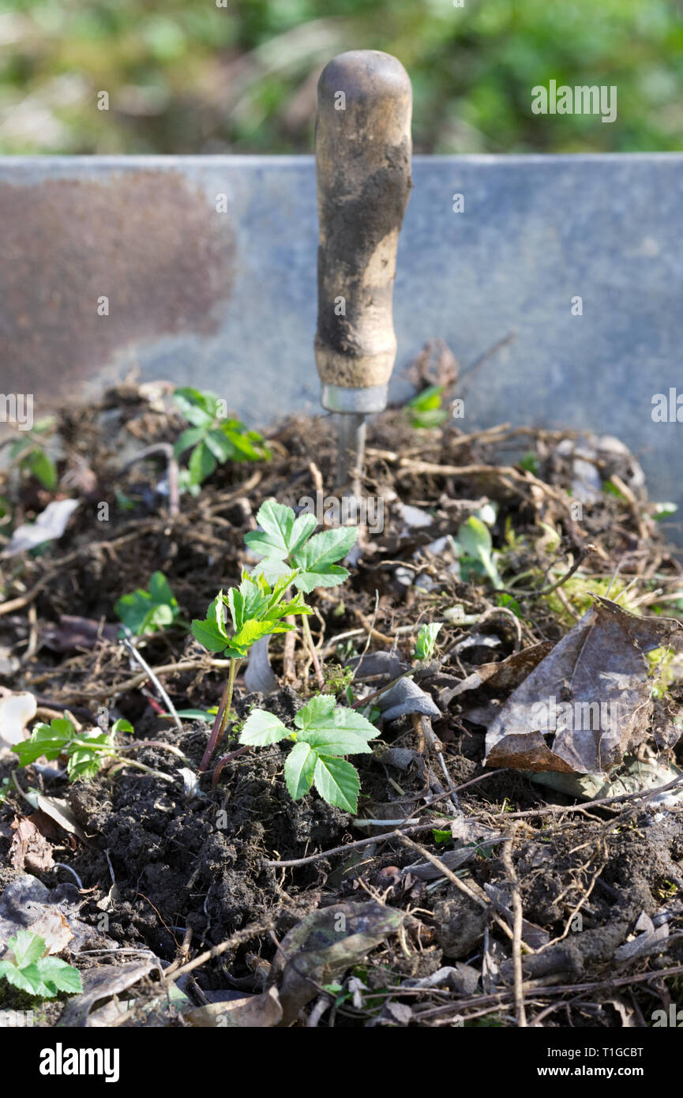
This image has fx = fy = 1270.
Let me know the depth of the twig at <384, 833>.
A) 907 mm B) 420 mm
B
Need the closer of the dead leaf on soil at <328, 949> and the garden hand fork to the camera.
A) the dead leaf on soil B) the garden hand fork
A
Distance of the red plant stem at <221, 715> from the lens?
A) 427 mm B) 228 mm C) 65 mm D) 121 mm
A
